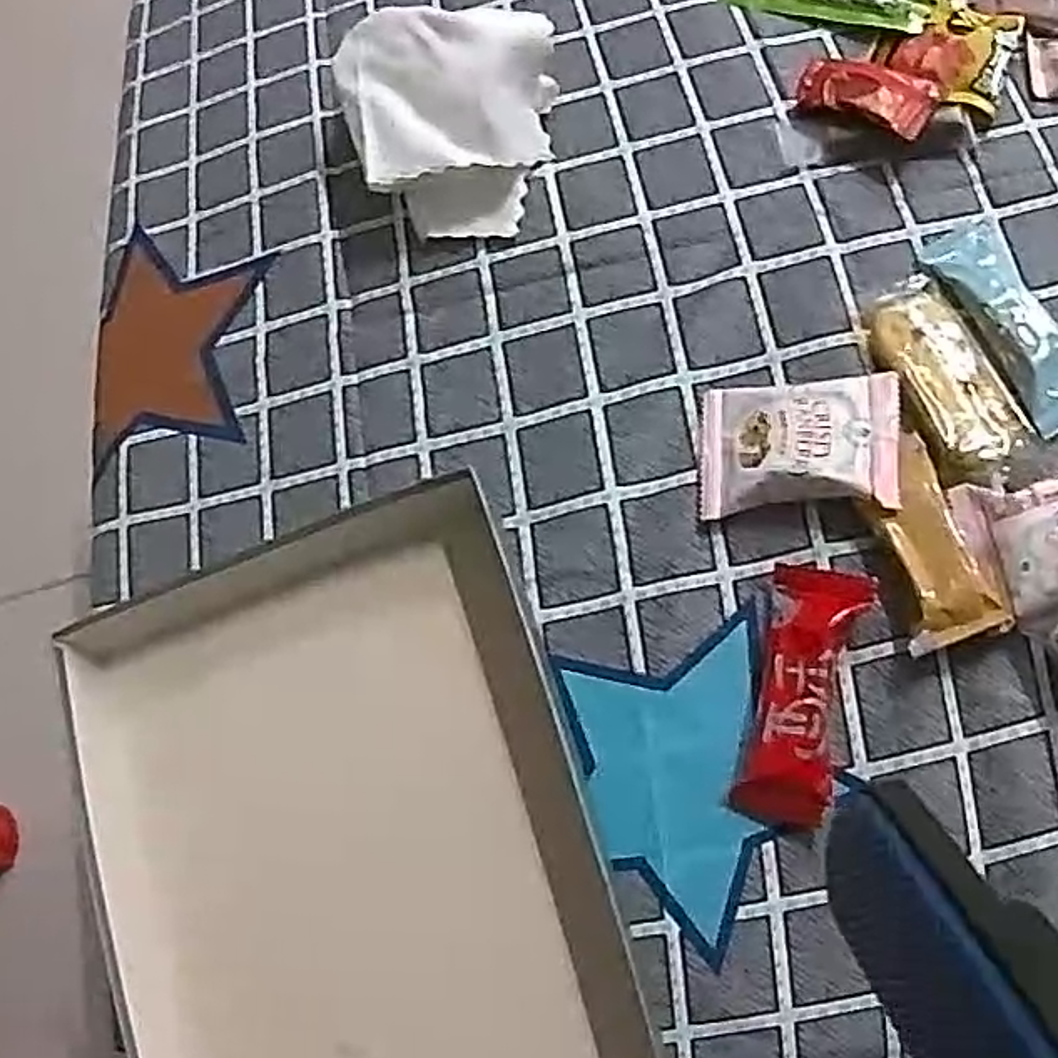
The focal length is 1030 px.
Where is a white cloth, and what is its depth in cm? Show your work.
Position in the image: (452, 112)
Edges: (347, 125), (544, 121)
Size in pixels = √((544 - 347)² + (125 - 121)²) = 197 px
Real size ≈ 9.2 cm
Distance from the camera = focal length · real size / size in pixels = 1030 · 9.2 / 197 = 48.1 cm
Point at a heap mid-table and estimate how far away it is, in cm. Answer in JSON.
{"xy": [936, 447], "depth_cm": 34.8}
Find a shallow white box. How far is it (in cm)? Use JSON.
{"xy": [351, 898], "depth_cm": 38.1}
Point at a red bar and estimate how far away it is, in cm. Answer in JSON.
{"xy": [803, 697], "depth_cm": 33.3}
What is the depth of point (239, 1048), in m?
0.373
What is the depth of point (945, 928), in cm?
7.7
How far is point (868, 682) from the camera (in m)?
0.340
